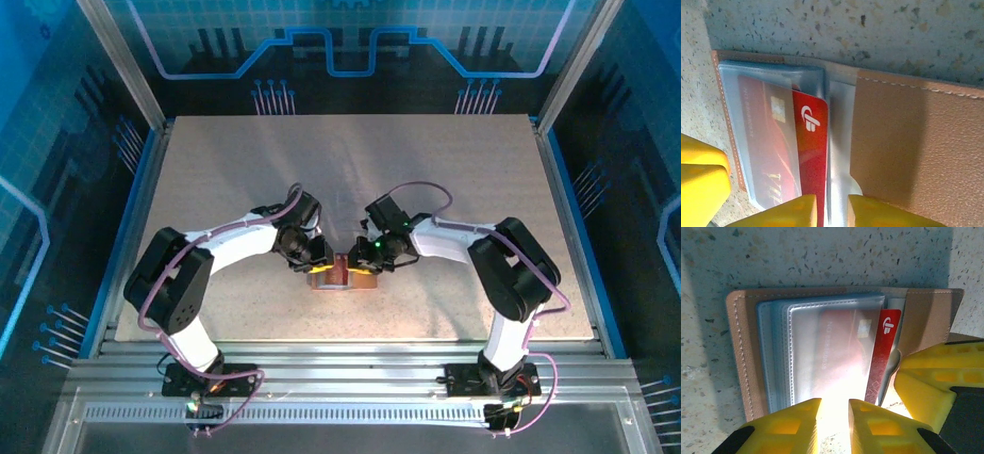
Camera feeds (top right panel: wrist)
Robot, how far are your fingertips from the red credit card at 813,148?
2.5 centimetres.
